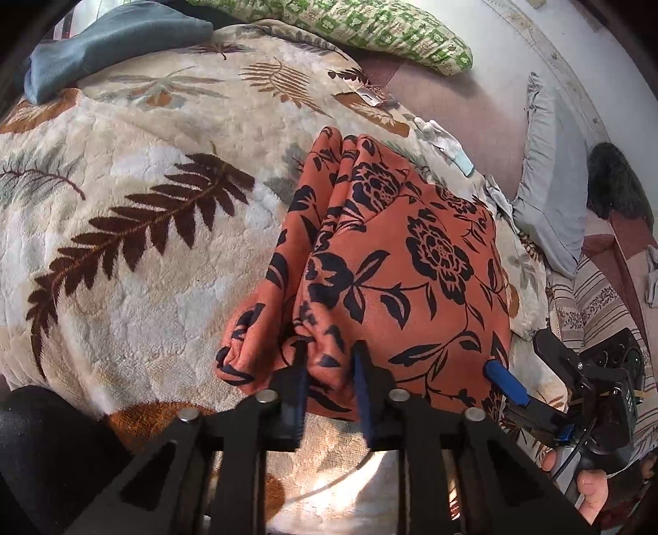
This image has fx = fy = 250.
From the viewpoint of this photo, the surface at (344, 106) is 334mm away.
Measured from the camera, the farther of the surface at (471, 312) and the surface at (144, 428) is the surface at (471, 312).
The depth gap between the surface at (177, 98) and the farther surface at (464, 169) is 293mm.
